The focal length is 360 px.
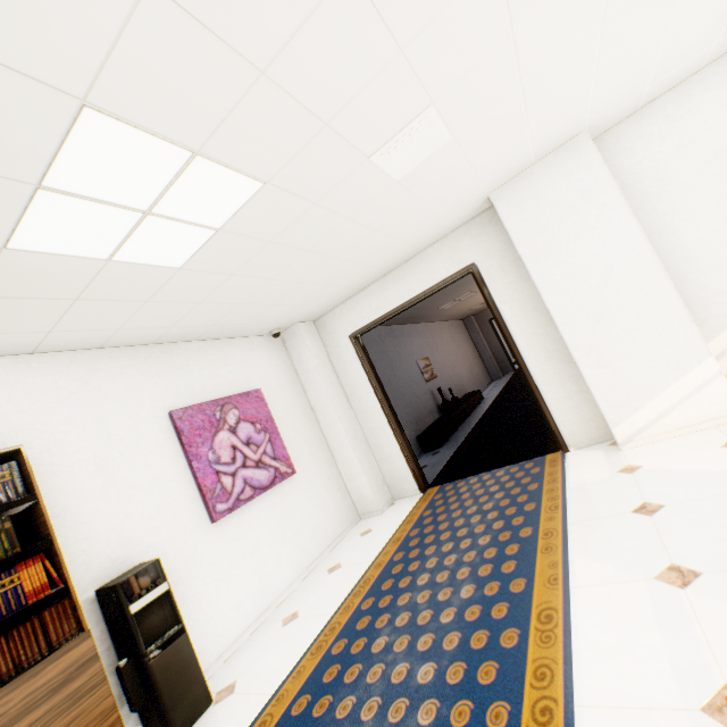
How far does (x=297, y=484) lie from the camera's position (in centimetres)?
462

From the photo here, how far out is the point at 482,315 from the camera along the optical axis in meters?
16.3

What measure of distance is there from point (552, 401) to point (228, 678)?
411cm

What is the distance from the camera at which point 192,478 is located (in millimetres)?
3588

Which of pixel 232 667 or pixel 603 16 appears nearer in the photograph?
pixel 603 16

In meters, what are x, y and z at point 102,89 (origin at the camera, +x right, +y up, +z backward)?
(-0.99, 1.04, -1.37)

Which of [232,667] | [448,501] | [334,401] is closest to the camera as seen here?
[232,667]

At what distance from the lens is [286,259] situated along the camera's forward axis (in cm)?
334

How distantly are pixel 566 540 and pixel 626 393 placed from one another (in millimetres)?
1782

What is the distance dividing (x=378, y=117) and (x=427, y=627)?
3212 millimetres

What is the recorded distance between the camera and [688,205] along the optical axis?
3.51 meters

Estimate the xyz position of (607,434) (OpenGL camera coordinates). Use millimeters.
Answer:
(2723, -793, -4062)

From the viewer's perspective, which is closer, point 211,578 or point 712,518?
point 712,518

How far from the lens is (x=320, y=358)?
549cm

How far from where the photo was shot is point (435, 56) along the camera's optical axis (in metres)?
1.90

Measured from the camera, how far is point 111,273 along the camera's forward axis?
95.7 inches

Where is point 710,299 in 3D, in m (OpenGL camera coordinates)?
(3.36, 0.62, -3.52)

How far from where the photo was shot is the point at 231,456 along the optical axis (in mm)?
3965

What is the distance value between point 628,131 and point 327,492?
5.35 meters

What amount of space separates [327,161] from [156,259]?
1.34 metres

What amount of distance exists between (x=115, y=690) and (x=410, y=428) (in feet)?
19.6

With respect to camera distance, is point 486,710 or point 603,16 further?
point 603,16

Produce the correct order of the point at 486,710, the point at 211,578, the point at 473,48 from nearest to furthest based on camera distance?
the point at 486,710
the point at 473,48
the point at 211,578
